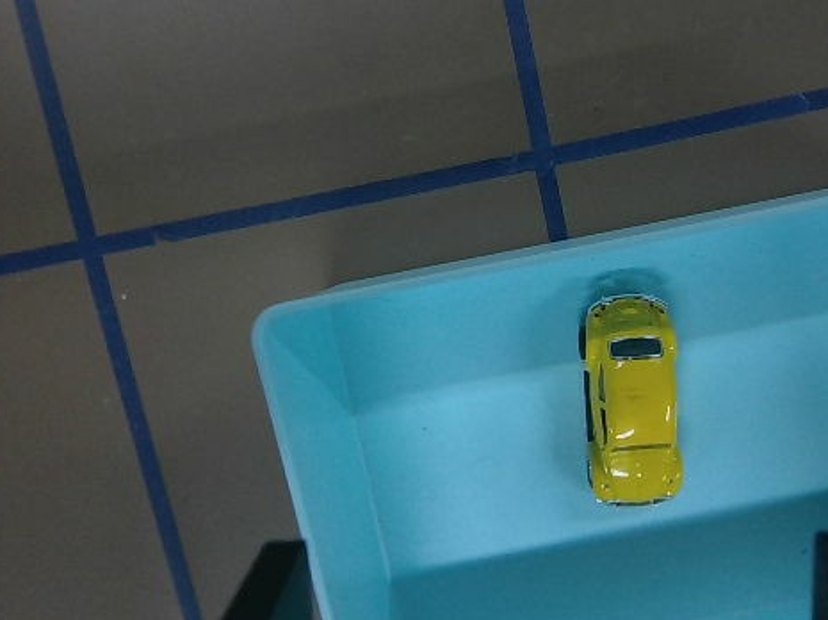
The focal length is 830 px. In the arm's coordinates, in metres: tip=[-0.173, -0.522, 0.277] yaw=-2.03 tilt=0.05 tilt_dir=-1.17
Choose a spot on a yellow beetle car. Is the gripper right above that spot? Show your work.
Yellow beetle car: pixel (627, 341)
Where the gripper would land: (504, 326)
Offset right in the image: about 0.059 m
Offset up in the image: about -0.004 m
Image right, in the arm's axes = (cos(yaw), sin(yaw)) = (cos(-2.03), sin(-2.03)) = (-0.443, -0.896)
Image up, in the arm's axes = (-sin(yaw), cos(yaw)) = (0.896, -0.443)
Move = offset right * image right + offset up * image up = 0.059 * (-0.443, -0.896) + (-0.004) * (0.896, -0.443) = (-0.030, -0.051) m
New position = tip + move = (-0.173, -0.522) + (-0.030, -0.051) = (-0.203, -0.573) m
Distance to move = sqrt((-0.030)^2 + (-0.051)^2) = 0.059 m
Lined up (within 0.02 m)? 0.059 >= 0.02, so no
